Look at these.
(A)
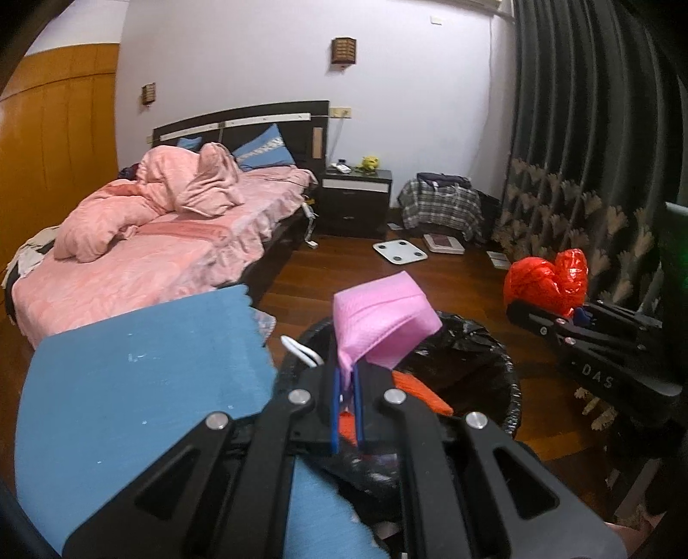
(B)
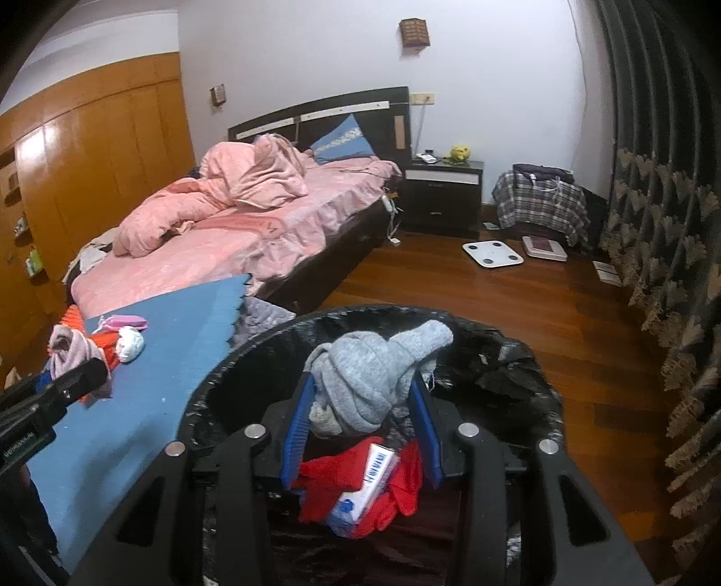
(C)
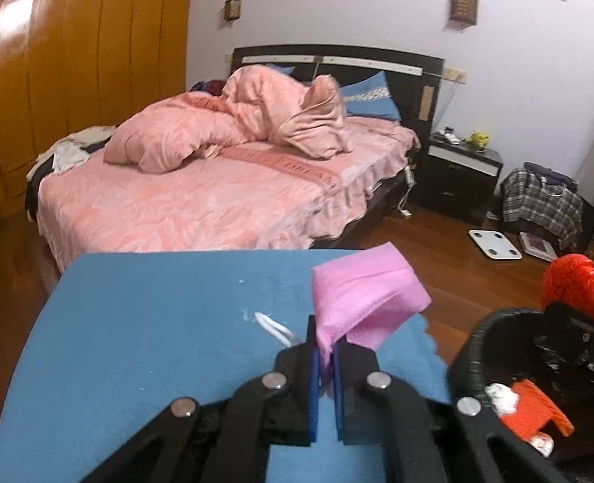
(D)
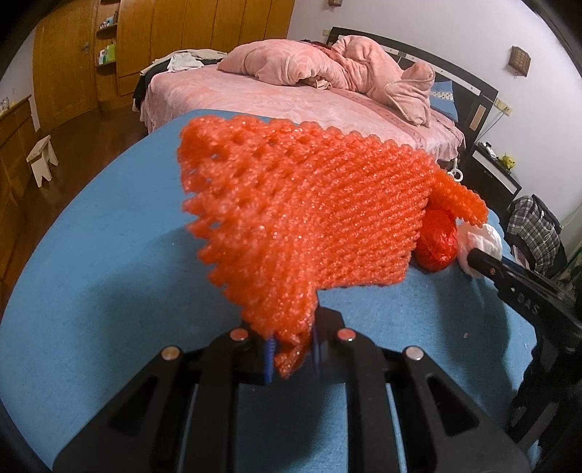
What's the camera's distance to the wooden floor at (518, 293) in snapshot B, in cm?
117 centimeters

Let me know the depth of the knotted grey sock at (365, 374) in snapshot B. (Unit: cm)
11 centimeters

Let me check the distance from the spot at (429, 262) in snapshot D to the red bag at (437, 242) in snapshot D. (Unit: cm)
2 centimeters

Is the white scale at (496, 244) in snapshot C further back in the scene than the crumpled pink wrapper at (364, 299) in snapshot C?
yes

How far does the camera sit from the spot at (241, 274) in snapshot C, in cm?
44 centimeters

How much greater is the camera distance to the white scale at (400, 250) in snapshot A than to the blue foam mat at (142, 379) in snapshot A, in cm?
150 centimeters

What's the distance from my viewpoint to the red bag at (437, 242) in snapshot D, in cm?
15 centimeters

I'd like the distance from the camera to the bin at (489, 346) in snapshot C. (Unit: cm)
33 centimeters

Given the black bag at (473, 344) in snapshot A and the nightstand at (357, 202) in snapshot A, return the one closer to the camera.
the black bag

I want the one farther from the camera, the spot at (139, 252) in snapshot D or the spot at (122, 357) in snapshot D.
the spot at (139, 252) in snapshot D

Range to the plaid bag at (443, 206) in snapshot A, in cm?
184 centimeters

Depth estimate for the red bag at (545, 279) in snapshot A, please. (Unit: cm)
14 centimeters

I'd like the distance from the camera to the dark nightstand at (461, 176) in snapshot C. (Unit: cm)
158 centimeters

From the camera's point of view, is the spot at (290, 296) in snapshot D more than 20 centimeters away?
no

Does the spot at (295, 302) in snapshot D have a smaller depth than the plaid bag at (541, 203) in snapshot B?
yes

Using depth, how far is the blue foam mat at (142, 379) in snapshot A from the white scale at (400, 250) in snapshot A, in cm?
170 centimeters

